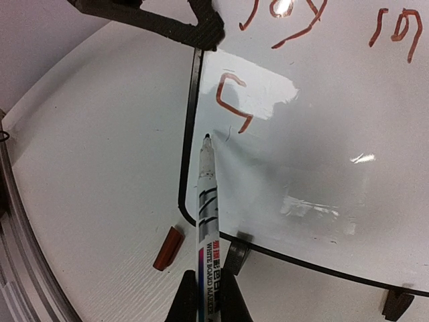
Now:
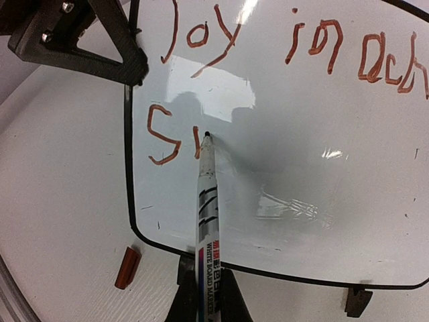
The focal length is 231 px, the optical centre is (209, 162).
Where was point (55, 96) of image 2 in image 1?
[100, 68]
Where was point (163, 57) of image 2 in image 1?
[242, 24]
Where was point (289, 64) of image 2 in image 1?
[372, 47]
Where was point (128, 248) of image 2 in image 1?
[172, 228]
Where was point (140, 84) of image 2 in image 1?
[214, 49]
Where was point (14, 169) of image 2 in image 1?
[52, 139]
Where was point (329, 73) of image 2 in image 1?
[409, 62]
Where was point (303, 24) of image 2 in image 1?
[387, 10]
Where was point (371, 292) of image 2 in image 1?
[412, 297]
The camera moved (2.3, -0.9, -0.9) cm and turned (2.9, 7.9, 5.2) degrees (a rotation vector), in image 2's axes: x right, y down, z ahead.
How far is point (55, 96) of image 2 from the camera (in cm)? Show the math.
Match in image 1: (100, 68)
Lens distortion: too large to triangulate
Depth ~ 33.0 cm
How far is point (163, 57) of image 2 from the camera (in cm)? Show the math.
Match in image 1: (242, 24)
Lens distortion: too large to triangulate
Depth ~ 12.6 cm
